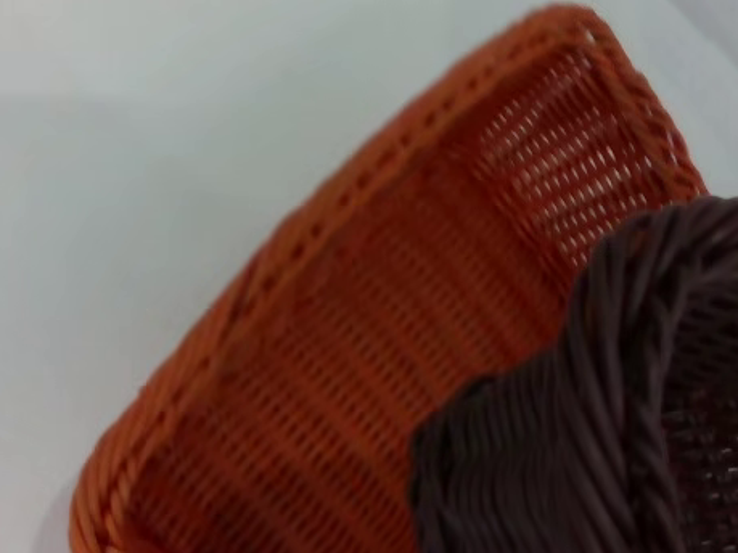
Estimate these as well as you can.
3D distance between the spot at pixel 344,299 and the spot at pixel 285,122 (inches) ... 3.1
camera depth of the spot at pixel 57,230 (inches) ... 14.2
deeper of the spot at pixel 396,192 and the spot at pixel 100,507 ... spot at pixel 396,192
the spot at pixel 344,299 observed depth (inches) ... 16.3
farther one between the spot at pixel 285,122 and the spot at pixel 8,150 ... spot at pixel 285,122
